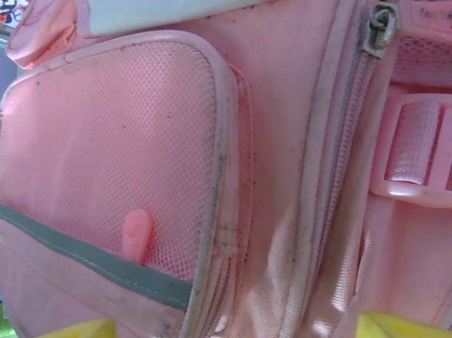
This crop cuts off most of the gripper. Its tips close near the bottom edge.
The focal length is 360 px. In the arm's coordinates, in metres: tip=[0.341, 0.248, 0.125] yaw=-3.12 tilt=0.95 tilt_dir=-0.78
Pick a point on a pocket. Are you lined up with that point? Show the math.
Pocket: pixel (107, 181)
Where the gripper would land if lowered vertically: (311, 316)
Gap right in the image: about -0.071 m
Gap up in the image: about 0.052 m
Image right, in the arm's axes = (cos(yaw), sin(yaw)) = (cos(-3.12), sin(-3.12)) = (-1.000, -0.022)
Image up, in the arm's axes = (-sin(yaw), cos(yaw)) = (0.022, -1.000)
Move = gap right * image right + gap up * image up = -0.071 * (-1.000, -0.022) + 0.052 * (0.022, -1.000) = (0.072, -0.050) m
Goal = tip + move = (0.341, 0.248) + (0.072, -0.050) = (0.413, 0.198) m
Length of the move = sqrt(0.072^2 + (-0.050)^2) = 0.088 m
Lined up (within 0.02 m)? 0.088 >= 0.02, so no
